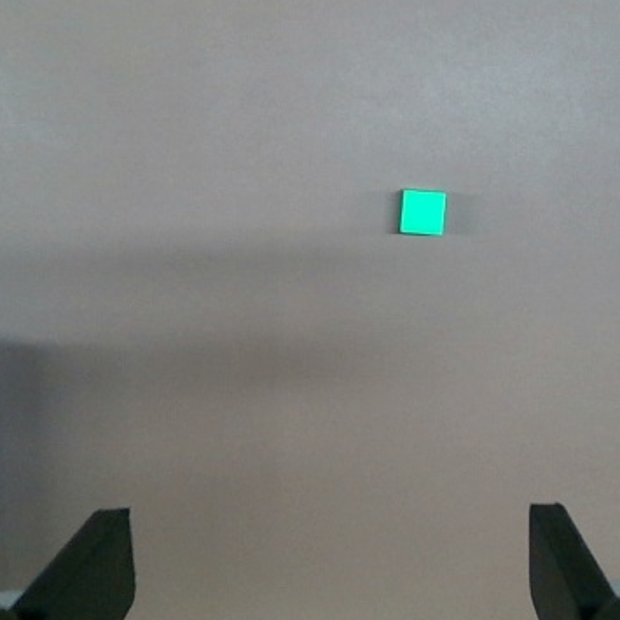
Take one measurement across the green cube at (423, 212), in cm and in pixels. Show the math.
Physical size: about 3.6 cm
Endpoints: (421, 235), (425, 191)
Apparent size = sqrt((425 - 421)^2 + (235 - 191)^2) = 44 px
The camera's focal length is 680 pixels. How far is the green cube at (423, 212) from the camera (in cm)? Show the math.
Distance = focal length * physical size / apparent size = 680 * 3.6 / 44 = 55.6 cm
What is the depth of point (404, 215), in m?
0.566
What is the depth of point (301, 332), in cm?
61.1
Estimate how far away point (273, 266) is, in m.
0.601
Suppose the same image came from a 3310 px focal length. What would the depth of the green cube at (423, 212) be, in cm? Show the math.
Distance = focal length * physical size / apparent size = 3310 * 3.6 / 44 = 270.8 cm
